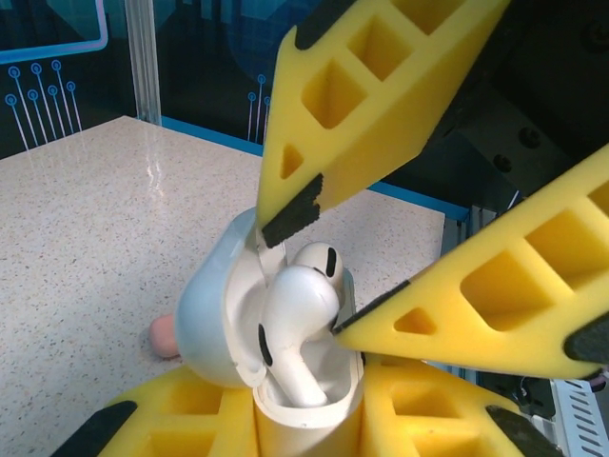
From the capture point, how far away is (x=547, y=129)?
97 millimetres

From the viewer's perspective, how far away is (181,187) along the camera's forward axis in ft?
1.988

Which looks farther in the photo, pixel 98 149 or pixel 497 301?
pixel 98 149

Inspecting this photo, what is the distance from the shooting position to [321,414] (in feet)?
0.205

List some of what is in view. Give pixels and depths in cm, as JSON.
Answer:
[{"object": "white earbud", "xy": [301, 304], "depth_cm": 7.0}, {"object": "charging case", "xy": [217, 315], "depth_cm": 5.9}]

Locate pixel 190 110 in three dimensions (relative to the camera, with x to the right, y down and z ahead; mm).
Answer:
(-255, -263, 830)

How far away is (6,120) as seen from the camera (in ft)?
1.930

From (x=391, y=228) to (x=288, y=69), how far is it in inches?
21.35

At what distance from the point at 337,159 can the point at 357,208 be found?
57.0cm

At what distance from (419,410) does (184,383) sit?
43 millimetres

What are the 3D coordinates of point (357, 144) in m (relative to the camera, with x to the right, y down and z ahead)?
(0.010, -0.015, 0.067)

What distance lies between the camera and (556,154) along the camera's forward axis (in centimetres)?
9.8

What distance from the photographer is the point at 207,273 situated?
0.065m

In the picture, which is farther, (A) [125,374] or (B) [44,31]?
(B) [44,31]

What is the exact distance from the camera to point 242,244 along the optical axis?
0.075 metres

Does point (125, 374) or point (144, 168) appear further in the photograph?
point (144, 168)

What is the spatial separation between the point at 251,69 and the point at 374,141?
0.729 meters

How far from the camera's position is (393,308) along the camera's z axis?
6.1cm
